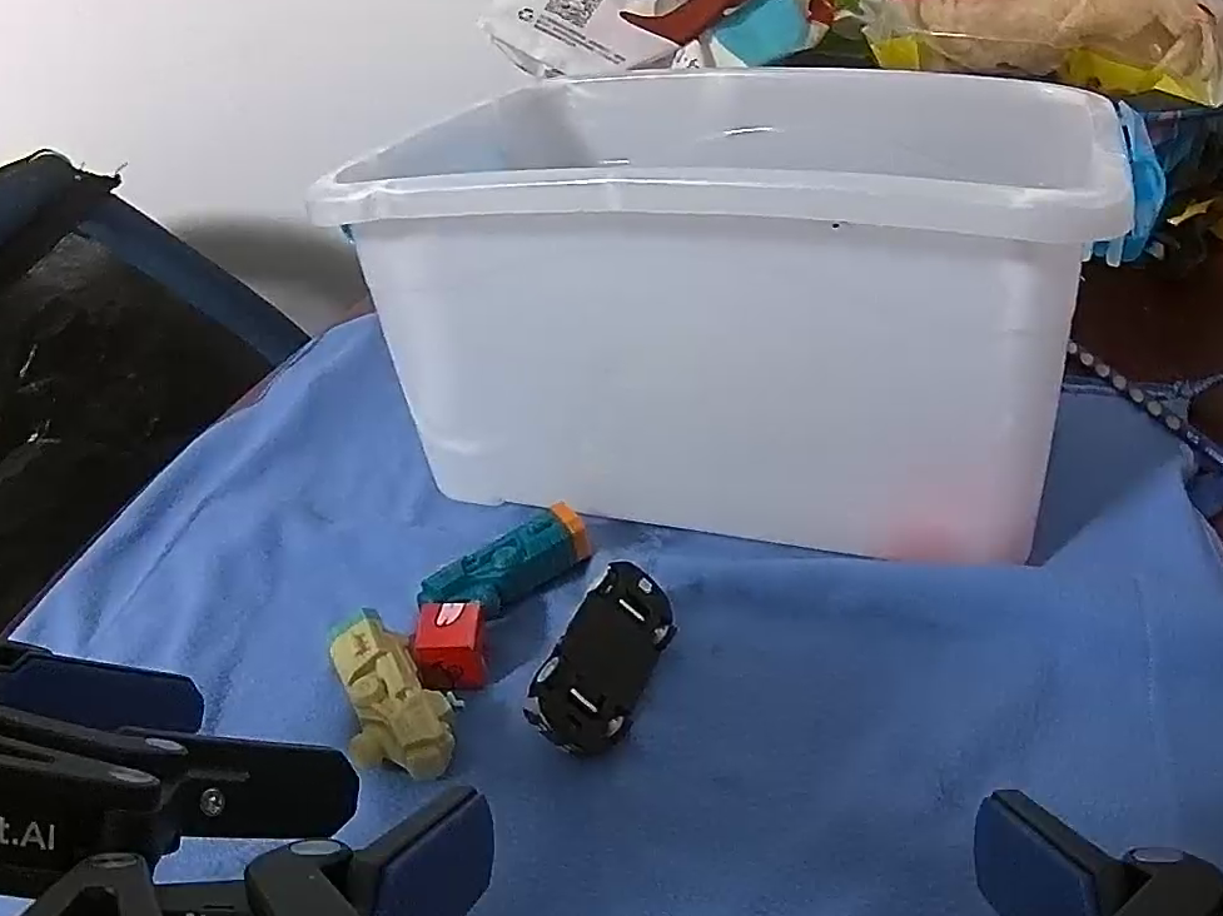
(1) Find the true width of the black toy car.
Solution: about 3.0 cm
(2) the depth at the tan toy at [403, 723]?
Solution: about 26.4 cm
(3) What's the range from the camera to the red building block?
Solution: about 29.2 cm
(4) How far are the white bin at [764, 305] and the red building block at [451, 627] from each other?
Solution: about 14.1 cm
